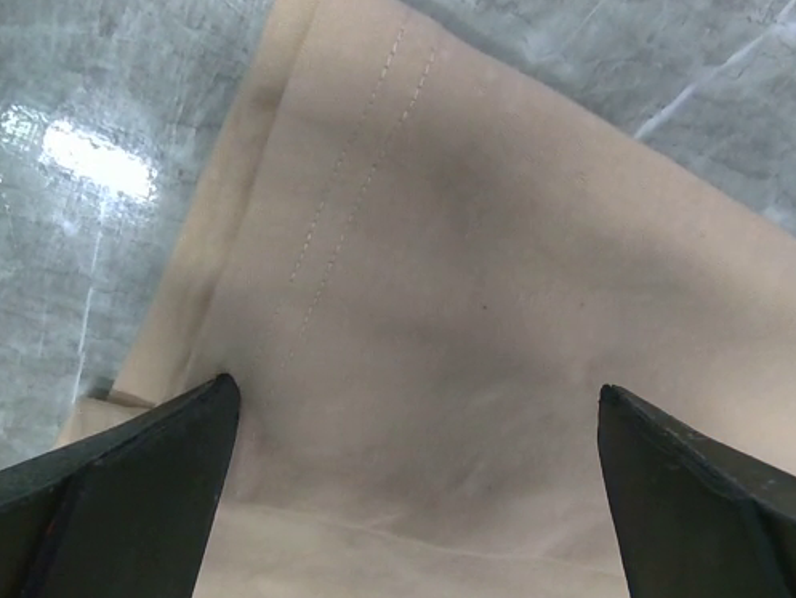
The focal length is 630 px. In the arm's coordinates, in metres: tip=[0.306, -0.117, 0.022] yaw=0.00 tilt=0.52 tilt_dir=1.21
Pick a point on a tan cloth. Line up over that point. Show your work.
Tan cloth: pixel (426, 254)
Going straight down, the gripper lands at: (407, 372)
Gap right in the picture ~ 0.004 m
Gap up in the picture ~ 0.032 m
Picture right, in the arm's axes = (cos(yaw), sin(yaw)) = (cos(0.00), sin(0.00)) = (1.000, 0.000)
Picture up, in the arm's axes = (-sin(yaw), cos(yaw)) = (0.000, 1.000)
Move = gap right * picture right + gap up * picture up = 0.004 * (1.000, 0.000) + 0.032 * (0.000, 1.000) = (0.004, 0.032) m
Goal = tip + move = (0.306, -0.117) + (0.004, 0.032) = (0.310, -0.085) m
Length of the move = sqrt(0.004**2 + 0.032**2) = 0.032 m
Lined up to begin with (within 0.02 m)? 0.032 >= 0.02, so no
